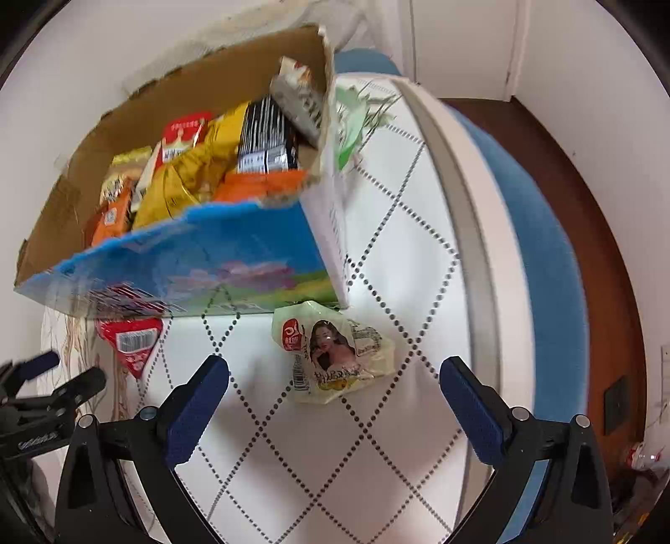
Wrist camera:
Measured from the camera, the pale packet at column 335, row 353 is 13.9 cm away.
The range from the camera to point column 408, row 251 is 16.3 cm.
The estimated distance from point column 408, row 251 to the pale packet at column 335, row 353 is 8.0 cm.
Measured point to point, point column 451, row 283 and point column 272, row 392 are 13.3 cm apart.
